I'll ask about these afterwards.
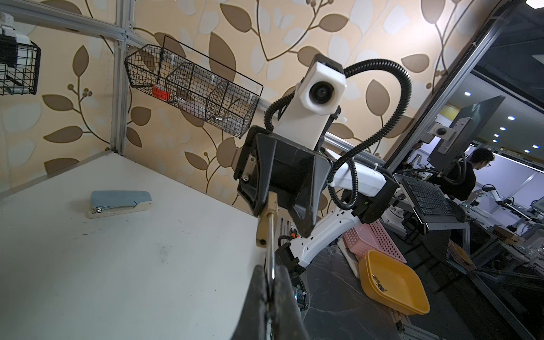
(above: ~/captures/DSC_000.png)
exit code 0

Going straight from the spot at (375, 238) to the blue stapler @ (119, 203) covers 45.1 inches.
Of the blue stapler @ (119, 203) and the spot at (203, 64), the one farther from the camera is the spot at (203, 64).
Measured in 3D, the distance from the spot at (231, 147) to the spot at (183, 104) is 9.6 inches.
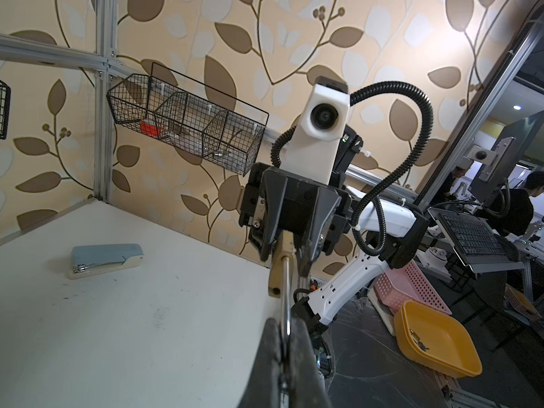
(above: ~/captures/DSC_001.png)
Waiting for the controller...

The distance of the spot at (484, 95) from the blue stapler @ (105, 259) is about 40.9 inches.
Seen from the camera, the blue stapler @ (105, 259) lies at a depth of 23.1 inches.
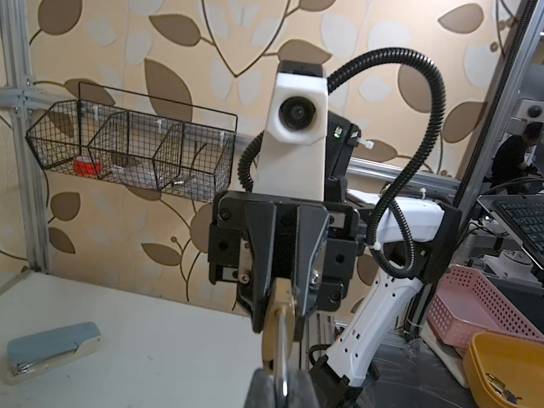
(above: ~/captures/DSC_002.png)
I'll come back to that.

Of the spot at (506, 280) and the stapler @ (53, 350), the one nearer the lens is the stapler @ (53, 350).
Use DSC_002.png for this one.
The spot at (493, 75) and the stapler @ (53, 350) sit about 38.9 inches from each other.
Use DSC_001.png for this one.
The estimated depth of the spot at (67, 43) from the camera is 23.5 inches.
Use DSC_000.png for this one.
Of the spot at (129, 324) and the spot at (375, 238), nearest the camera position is the spot at (129, 324).
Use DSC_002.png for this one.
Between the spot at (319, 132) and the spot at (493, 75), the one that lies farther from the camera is the spot at (493, 75).
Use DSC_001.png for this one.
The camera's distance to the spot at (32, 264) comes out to 22.4 inches.
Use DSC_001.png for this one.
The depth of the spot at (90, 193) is 32.8 inches.
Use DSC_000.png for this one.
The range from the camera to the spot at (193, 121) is 29.6 inches.
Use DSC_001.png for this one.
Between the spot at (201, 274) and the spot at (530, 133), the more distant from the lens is the spot at (201, 274).
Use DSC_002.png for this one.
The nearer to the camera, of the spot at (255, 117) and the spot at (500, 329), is the spot at (255, 117).
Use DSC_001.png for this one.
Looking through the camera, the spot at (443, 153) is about 25.3 inches away.
